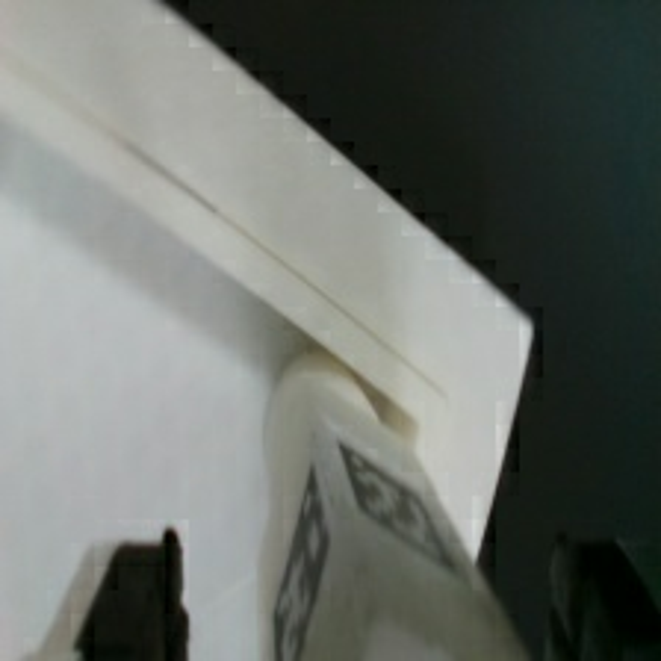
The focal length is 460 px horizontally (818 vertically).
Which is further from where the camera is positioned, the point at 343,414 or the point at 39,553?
the point at 39,553

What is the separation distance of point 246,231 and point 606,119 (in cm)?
13.0

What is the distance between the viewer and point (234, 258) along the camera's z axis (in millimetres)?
114

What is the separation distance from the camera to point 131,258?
0.13 meters

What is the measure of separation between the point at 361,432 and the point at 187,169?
54 mm

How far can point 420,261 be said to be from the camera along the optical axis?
0.12 m

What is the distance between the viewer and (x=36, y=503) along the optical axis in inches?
5.26

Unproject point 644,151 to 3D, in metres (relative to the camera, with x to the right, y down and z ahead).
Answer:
(0.112, -0.035, 0.169)

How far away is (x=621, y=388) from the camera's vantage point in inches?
6.88

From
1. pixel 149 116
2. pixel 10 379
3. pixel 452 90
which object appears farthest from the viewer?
pixel 452 90

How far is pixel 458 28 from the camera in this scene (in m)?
0.15

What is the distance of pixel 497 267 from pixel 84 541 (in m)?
0.14

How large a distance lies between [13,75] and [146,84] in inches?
1.11

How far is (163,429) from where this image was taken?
139 mm

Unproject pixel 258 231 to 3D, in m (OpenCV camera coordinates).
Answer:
(-0.019, -0.013, 0.115)

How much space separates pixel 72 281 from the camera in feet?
0.43

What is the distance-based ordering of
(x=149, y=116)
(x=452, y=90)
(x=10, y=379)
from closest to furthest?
(x=149, y=116), (x=10, y=379), (x=452, y=90)

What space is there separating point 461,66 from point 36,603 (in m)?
0.16

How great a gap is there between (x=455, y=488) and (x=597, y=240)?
0.267ft

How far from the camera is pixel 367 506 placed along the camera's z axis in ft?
0.27

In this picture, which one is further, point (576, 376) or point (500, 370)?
point (576, 376)

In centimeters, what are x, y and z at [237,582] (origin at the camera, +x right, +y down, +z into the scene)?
(-3.1, 4.6, 14.7)
